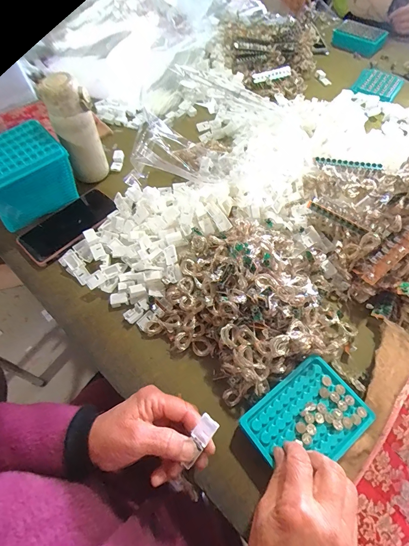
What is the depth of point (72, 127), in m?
0.47
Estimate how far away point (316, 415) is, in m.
0.34
